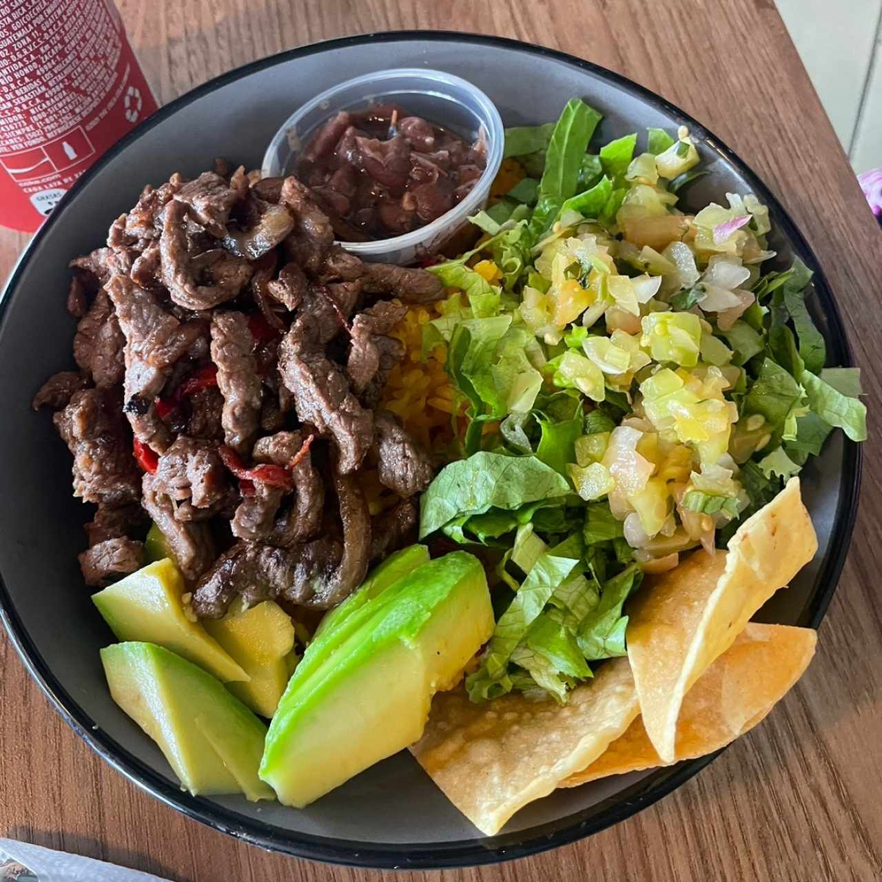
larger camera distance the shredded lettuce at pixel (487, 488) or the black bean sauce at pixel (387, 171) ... the black bean sauce
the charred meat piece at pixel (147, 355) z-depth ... 33.2cm
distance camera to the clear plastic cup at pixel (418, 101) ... 40.5cm
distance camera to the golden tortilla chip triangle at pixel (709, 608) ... 29.8cm
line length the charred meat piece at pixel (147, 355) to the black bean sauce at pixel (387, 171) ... 9.6cm
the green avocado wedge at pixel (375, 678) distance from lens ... 30.4cm
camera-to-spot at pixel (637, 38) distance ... 43.5cm
